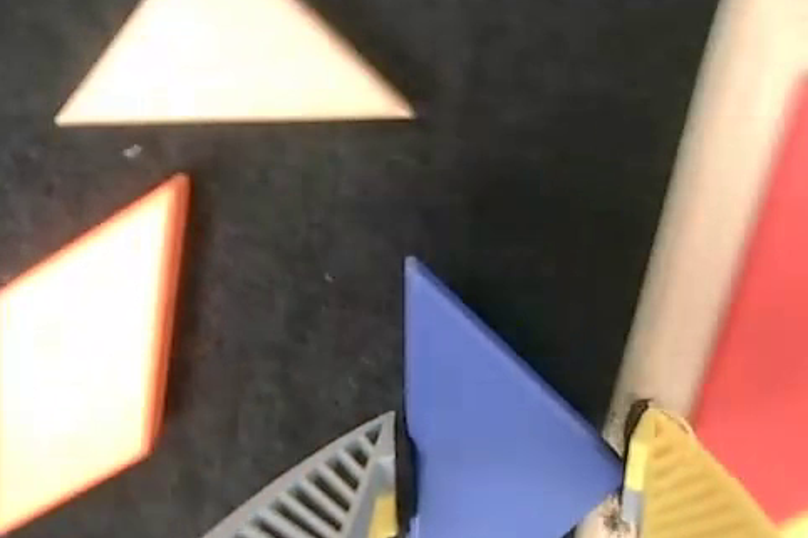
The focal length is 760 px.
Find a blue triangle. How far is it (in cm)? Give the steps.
Location: (513, 468)
Edge pixels: (415, 457), (616, 456)
Span in the image = sqrt((616 - 415)**2 + (457 - 456)**2) = 201 px
Real span ~ 3.1 cm
Distance = focal length * real span / span in the image = 760 * 3.1 / 201 = 11.7 cm
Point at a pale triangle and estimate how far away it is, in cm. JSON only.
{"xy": [222, 44], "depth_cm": 10.0}
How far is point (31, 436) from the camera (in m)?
0.126
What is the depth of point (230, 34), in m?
0.099
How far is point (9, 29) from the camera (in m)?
0.106
